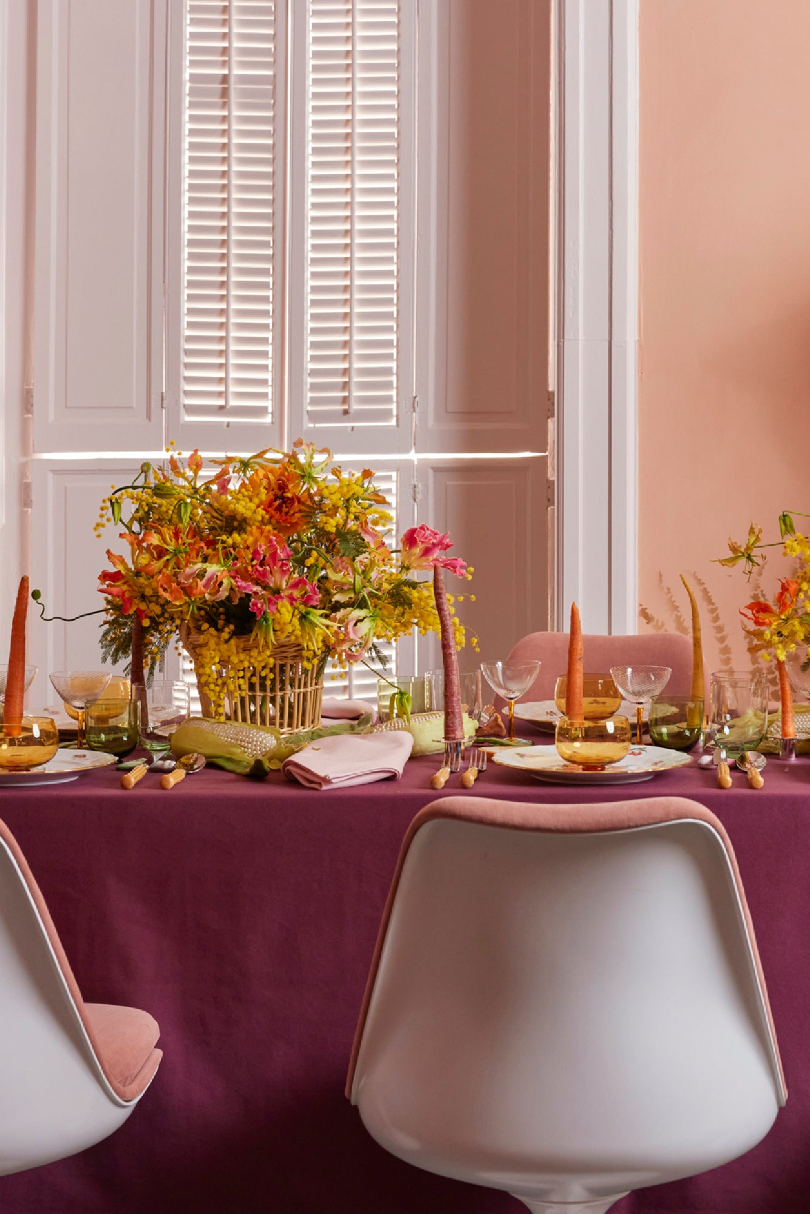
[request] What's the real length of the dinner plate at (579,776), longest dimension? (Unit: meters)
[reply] 0.26 meters
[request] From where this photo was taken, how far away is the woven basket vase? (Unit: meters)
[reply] 2.64 meters
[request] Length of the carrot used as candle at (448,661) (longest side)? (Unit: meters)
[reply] 0.25 meters
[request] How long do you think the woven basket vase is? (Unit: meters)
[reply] 0.23 meters
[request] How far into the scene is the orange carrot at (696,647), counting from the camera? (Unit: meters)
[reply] 2.73 meters
